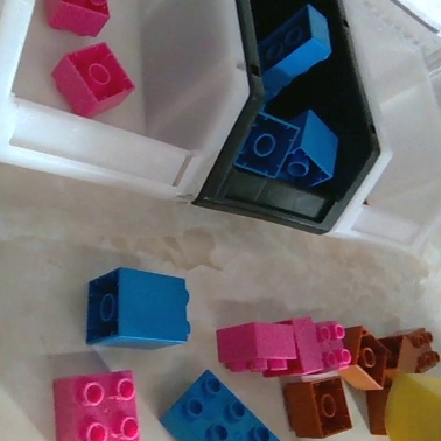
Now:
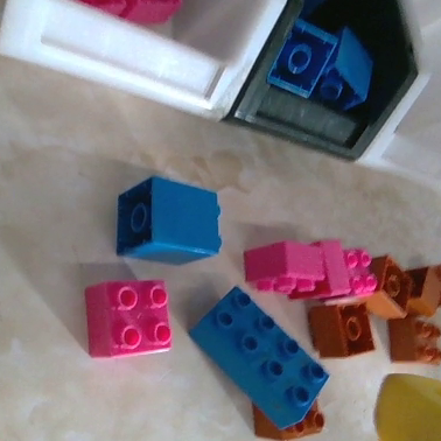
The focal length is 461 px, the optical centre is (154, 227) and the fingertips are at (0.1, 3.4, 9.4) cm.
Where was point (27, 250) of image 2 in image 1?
out of view
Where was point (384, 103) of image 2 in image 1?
[350, 179]
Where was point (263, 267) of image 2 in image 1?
[234, 348]
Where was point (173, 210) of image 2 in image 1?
[140, 301]
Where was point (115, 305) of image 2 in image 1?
[82, 401]
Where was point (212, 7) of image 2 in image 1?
[178, 100]
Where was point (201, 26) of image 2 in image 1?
[170, 114]
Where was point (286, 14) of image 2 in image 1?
[249, 107]
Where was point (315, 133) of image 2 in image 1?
[285, 210]
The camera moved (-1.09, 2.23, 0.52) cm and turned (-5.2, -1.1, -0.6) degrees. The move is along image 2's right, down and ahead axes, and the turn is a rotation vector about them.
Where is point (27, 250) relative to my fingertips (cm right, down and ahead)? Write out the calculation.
Same point in image 1: out of view, so can't triangulate
Estimated depth ≈ 19.8 cm
Right of the camera = (x - centre x) × depth / focal length = (27 - 154) × 19.8 / 461 = -5.5 cm
Down from the camera = (y - centre y) × depth / focal length = (250 - 227) × 19.8 / 461 = 1.0 cm
From the fingertips = (right, down, depth) - fingertips = (-5.5, 1.0, 19.8) - (0.1, 3.4, 9.4) = (-5.6, -2.4, 10.4) cm
Between the fingers? no
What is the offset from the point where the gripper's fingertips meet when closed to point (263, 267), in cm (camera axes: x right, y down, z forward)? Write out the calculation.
Same point in image 1: (234, 348)
Lens distortion: small
With the camera's turn undone = (234, 348) rotated by (5.2, 1.1, 0.6) degrees = (240, 305)
Disparity in y = 305 - 267 = 38 px
Pixels from centre = 305 - 227 = 78 px
Depth = (focal length × move down - pixels from centre × move ahead) / disparity = (461 × 2.23 - 78 × 0.52) / 38 = (1028.03 - 40.56) / 38 = 987.47 / 38 = 26.0 cm
Right of the camera = (x - centre x) × depth / focal length = (263 - 154) × 26.0 / 461 = 6.1 cm
Down from the camera = (y - centre y) × depth / focal length = (267 - 227) × 26.0 / 461 = 2.3 cm
From the fingertips = (right, down, depth) - fingertips = (6.1, 2.3, 26.0) - (0.1, 3.4, 9.4) = (6.0, -1.1, 16.6) cm
Between the fingers? no
